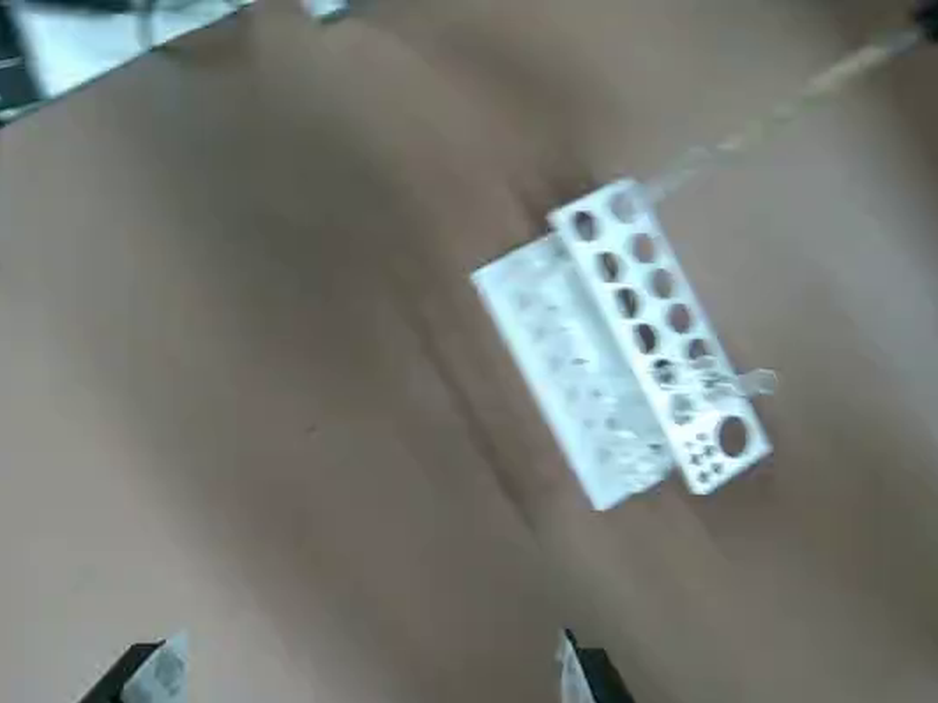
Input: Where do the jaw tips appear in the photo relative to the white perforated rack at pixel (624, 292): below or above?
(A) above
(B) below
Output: (B)
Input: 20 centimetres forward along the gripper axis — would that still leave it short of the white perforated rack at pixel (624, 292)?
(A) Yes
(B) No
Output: (A)
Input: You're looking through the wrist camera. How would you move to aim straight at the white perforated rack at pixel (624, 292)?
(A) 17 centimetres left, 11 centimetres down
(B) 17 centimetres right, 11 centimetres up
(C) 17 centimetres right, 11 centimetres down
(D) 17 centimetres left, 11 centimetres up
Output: (B)
